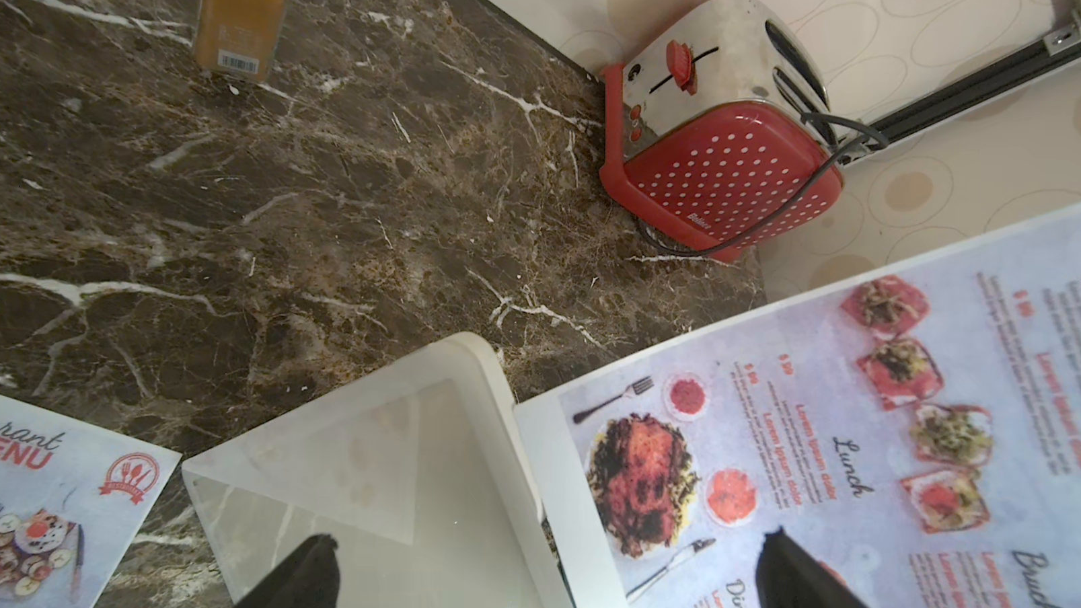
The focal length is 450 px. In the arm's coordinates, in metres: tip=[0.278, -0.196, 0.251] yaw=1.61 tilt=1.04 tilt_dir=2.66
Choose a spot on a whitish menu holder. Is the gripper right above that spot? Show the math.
Whitish menu holder: at (391, 466)
Going straight down, the gripper lands at: (285, 520)
Offset right in the image ≈ -0.005 m (as if seen from straight overhead; perspective puts the point's pixel right of the landing spot)
Offset up in the image ≈ 0.020 m
Image right, in the arm's axes = (cos(yaw), sin(yaw)) = (cos(1.61), sin(1.61)) = (-0.039, 0.999)
Image up, in the arm's axes = (-sin(yaw), cos(yaw)) = (-0.999, -0.039)
Move = offset right × image right + offset up × image up = -0.005 × (-0.039, 0.999) + 0.020 × (-0.999, -0.039) = (-0.020, -0.006) m
New position = tip + move = (0.278, -0.196) + (-0.020, -0.006) = (0.258, -0.202) m
Length of the move = √((-0.020)² + (-0.006)²) = 0.021 m
Lined up (within 0.02 m)? 0.021 ≥ 0.02, so no
